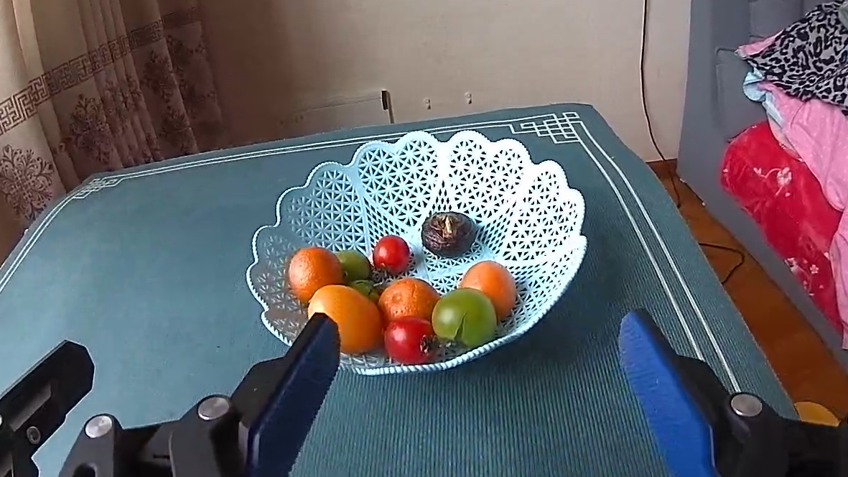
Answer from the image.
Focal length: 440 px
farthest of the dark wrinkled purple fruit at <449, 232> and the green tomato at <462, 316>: The dark wrinkled purple fruit
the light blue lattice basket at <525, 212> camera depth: 32.2 cm
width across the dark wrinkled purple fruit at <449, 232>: 3.8 cm
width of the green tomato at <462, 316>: 3.3 cm
